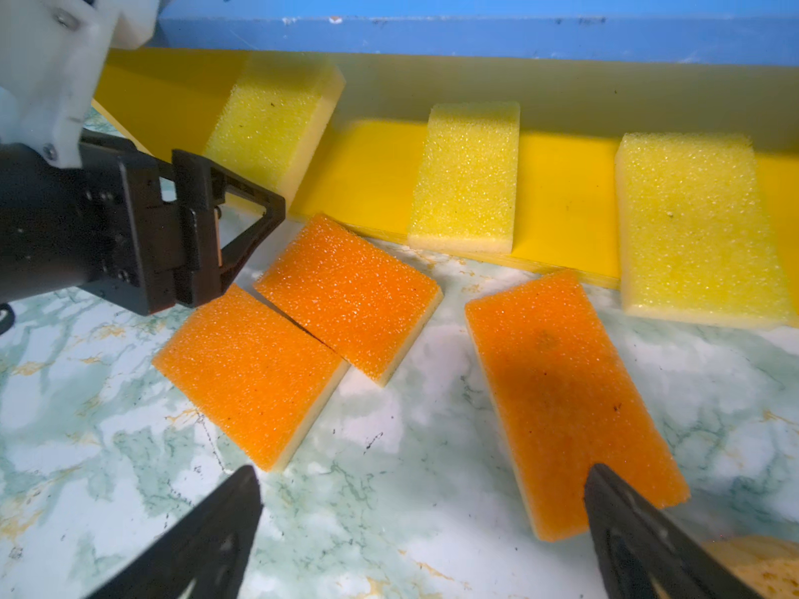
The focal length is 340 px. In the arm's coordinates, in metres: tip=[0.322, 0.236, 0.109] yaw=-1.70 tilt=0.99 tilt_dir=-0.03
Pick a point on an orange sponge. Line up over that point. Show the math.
Orange sponge: at (570, 393)
Spot straight below the gripper: (439, 491)
Offset right in the picture ≈ 0.071 m
Offset up in the picture ≈ 0.043 m
Picture right, in the arm's axes = (cos(yaw), sin(yaw)) = (cos(-1.70), sin(-1.70)) = (-0.129, -0.992)
Picture up, in the arm's axes = (-sin(yaw), cos(yaw)) = (0.992, -0.129)
Move = offset right × picture right + offset up × picture up = 0.071 × (-0.129, -0.992) + 0.043 × (0.992, -0.129) = (0.033, -0.076) m
Target = tip + move = (0.322, 0.236) + (0.033, -0.076) = (0.355, 0.160) m
Length of the move = √(0.033² + (-0.076)²) = 0.083 m
Already lined up (within 0.02 m)? 0.083 ≥ 0.02, so no
